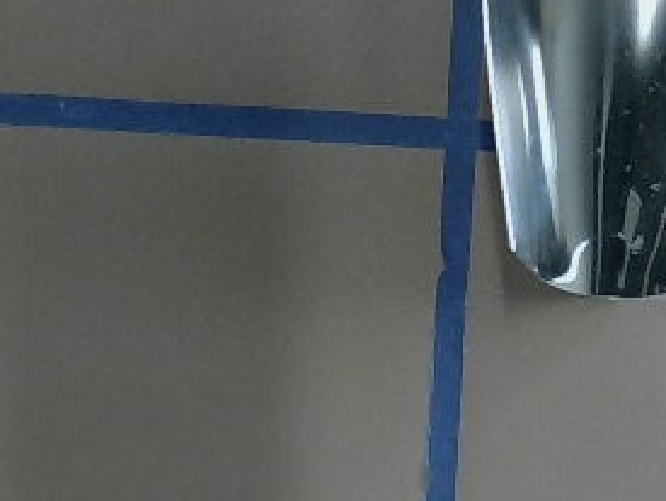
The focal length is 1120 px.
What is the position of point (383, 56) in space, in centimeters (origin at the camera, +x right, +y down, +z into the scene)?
(1.6, -6.1, 35.9)

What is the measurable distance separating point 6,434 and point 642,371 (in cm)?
20.2

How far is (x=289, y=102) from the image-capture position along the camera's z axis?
362mm

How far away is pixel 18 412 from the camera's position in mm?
368

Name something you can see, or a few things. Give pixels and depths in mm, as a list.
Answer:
- metal scoop (650,42): 318 mm

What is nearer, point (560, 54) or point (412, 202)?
point (560, 54)

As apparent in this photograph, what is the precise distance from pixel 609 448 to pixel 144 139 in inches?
6.97

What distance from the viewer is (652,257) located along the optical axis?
32.9 cm

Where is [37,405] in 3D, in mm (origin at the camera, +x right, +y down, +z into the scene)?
(-92, 49, 367)

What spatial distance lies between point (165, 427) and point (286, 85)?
0.376ft

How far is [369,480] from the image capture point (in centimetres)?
35.5

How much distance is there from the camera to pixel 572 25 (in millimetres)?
324

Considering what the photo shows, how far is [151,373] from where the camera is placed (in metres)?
0.364

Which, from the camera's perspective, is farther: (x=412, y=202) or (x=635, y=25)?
(x=412, y=202)

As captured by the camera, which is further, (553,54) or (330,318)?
(330,318)

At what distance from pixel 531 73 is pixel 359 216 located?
0.233ft

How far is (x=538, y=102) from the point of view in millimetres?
331

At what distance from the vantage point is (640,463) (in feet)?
1.133
